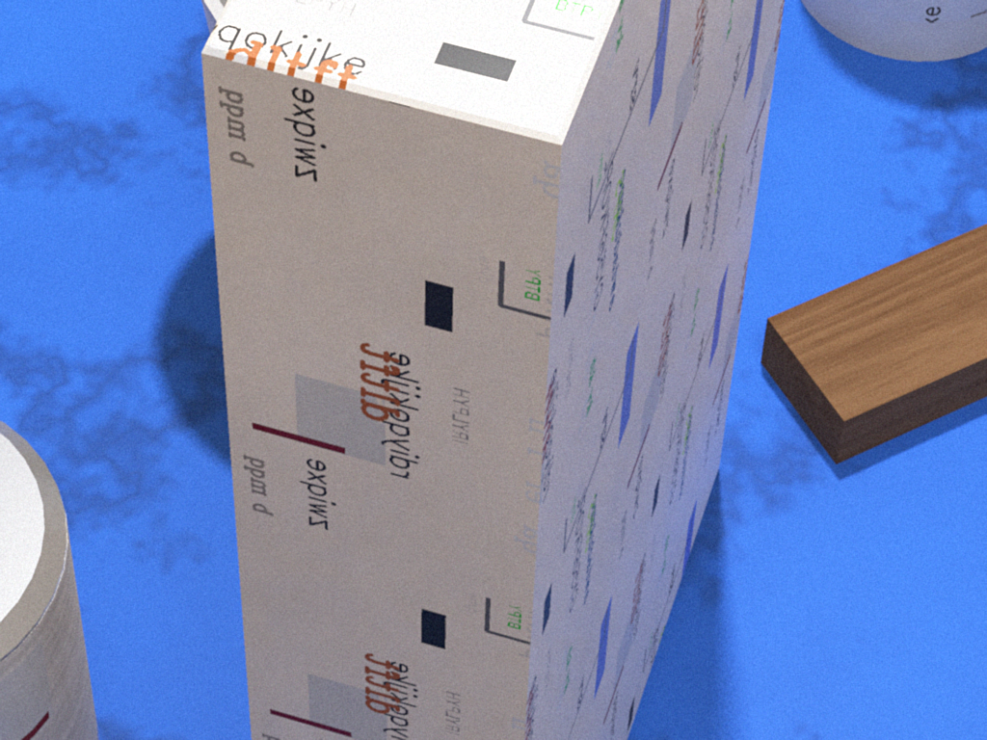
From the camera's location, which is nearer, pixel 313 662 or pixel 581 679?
pixel 313 662

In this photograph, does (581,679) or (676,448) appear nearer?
(581,679)

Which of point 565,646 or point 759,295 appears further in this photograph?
point 759,295

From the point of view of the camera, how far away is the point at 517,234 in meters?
0.434

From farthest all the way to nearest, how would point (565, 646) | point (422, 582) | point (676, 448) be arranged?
point (676, 448)
point (565, 646)
point (422, 582)

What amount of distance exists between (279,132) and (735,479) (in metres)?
0.345

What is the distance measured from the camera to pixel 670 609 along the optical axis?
2.416 feet

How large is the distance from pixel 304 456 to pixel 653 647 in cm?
24.3

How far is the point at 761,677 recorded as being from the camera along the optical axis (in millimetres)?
729

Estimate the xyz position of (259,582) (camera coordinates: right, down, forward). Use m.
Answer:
(-0.039, 0.035, 0.526)

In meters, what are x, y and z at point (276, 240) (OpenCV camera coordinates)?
(-0.031, -0.018, 0.452)

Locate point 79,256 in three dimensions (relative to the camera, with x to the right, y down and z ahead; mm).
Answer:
(-103, -28, 797)

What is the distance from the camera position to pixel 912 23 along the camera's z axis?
2.730 ft

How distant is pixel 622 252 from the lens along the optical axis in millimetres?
500

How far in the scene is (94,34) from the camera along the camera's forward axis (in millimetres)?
842

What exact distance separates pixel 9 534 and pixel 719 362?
0.168m

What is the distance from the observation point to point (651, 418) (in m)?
0.598

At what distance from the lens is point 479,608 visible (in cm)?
51.1

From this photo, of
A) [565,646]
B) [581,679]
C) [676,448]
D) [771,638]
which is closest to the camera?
[565,646]

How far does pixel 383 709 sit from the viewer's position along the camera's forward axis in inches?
21.52

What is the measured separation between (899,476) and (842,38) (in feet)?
0.462

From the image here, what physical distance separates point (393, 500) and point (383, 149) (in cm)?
8.3

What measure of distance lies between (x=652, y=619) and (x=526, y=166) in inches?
11.47
